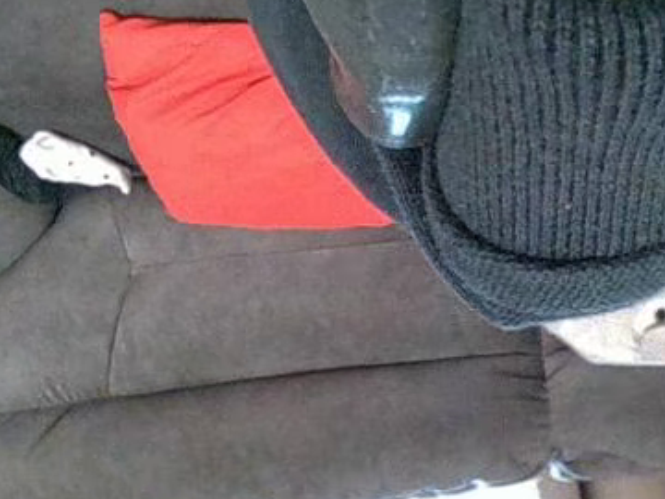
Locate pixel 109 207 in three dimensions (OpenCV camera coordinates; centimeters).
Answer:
(-29.5, -5.8, 102.4)

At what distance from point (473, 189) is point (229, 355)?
0.965m

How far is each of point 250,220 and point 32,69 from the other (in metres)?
0.290

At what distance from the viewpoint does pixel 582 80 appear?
5.9cm

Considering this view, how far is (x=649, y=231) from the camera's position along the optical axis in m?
0.074

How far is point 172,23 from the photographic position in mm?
707

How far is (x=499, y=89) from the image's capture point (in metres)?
0.062

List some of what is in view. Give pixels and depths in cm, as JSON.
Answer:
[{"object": "dark garment", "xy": [628, 122], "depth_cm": 6.1}]

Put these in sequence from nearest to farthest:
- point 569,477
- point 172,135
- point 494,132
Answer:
point 494,132, point 172,135, point 569,477

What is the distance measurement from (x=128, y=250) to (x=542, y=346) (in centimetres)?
57.0

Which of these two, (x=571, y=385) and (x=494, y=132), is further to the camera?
(x=571, y=385)

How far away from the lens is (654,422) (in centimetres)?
93.3

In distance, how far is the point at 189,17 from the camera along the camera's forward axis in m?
0.713

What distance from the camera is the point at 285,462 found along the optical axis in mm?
1018

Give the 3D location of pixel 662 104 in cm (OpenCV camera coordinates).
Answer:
(2.8, -1.2, 6.0)

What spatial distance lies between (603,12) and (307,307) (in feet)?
3.069

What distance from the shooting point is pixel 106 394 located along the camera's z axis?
41.77 inches

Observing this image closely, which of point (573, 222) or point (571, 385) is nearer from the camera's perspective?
point (573, 222)
